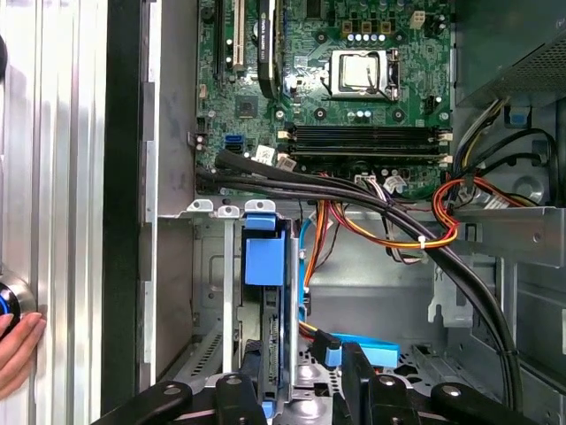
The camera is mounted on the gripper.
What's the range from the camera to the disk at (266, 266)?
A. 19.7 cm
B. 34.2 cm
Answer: A
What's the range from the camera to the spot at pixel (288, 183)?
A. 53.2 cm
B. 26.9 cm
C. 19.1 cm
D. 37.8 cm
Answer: B
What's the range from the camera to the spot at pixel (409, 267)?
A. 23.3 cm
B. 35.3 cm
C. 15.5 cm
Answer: B
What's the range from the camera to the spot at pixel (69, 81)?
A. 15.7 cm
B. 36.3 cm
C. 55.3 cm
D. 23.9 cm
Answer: B
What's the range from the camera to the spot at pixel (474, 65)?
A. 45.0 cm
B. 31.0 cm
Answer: B
